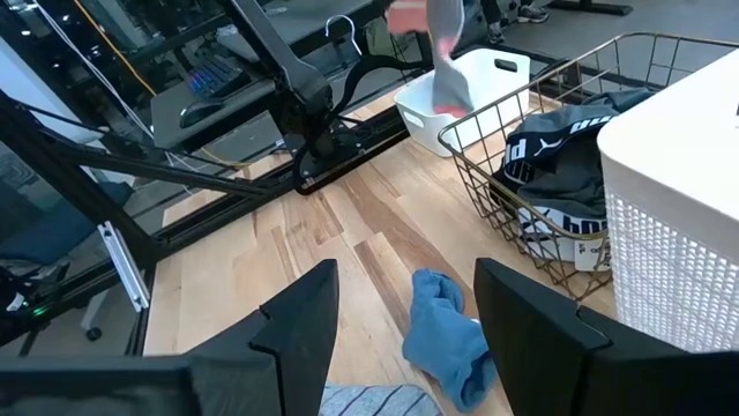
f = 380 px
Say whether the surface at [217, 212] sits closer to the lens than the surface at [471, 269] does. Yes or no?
No
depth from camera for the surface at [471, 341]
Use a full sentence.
The surface at [471, 341] sits 31.8 centimeters from the camera.
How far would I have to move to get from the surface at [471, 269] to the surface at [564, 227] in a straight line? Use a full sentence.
The distance separating the surface at [471, 269] and the surface at [564, 227] is roughly 11.2 centimeters.
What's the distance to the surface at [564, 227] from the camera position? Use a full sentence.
The distance between the lens and the surface at [564, 227] is 35.5 centimeters.
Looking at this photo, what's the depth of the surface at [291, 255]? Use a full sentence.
From where the picture was taken, the surface at [291, 255] is about 55.0 centimeters away.
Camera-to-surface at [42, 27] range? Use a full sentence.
The depth at the surface at [42, 27] is 276.9 centimeters.
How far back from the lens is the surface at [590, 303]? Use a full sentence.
Relative to the camera, the surface at [590, 303] sits at a depth of 34.8 centimeters.
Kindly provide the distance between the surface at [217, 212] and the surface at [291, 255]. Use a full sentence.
Measured in 3D, the distance from the surface at [217, 212] to the surface at [291, 255] is 23.0 centimeters.
